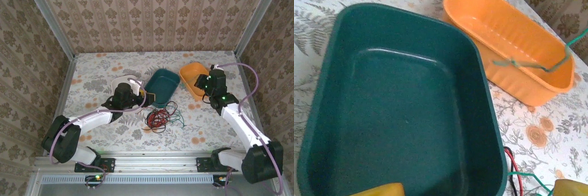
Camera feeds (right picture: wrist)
Query: From the tips of the fingers, how far is it to the dark teal plastic tray at (393, 117)? Reply in plain English.
Result: approx 192 millimetres
